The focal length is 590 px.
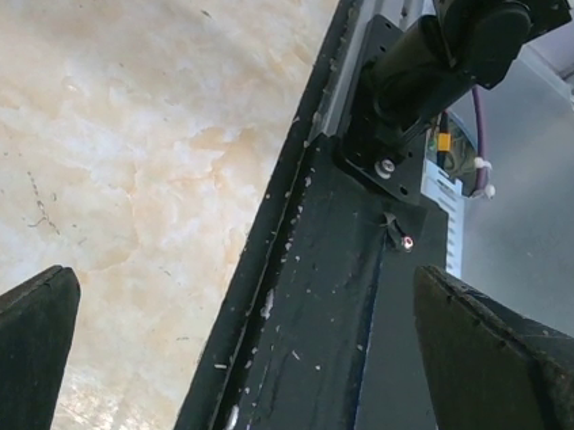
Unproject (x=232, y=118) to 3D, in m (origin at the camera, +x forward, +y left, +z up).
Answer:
(0.353, 0.034, 0.058)

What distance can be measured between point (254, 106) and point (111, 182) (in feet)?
0.409

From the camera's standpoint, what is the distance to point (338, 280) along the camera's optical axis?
1.101ft

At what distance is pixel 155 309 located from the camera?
10.25 inches

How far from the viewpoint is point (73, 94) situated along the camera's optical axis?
28.9 cm

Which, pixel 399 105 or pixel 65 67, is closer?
pixel 65 67

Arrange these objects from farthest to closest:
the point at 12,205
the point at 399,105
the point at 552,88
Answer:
the point at 552,88, the point at 399,105, the point at 12,205

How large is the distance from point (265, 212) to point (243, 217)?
0.020 metres

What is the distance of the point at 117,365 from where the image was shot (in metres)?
0.237

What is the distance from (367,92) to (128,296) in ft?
0.816

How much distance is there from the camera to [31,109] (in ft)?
0.886

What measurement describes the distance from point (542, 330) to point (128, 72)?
0.270 meters

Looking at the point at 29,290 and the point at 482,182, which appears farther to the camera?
the point at 482,182

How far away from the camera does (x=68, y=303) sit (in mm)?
141

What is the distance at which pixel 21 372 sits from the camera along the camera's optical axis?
11.0 cm

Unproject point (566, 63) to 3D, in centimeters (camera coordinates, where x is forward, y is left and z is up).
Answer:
(73.4, -33.9, 18.5)

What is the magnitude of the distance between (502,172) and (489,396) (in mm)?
446

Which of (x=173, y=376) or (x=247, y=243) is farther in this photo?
(x=247, y=243)

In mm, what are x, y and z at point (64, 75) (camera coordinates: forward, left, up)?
(291, 114, 72)

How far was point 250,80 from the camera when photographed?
0.381 m

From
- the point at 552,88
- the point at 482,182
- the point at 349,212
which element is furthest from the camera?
the point at 552,88

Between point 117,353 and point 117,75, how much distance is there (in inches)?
6.08

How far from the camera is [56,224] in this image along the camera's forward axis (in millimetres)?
250
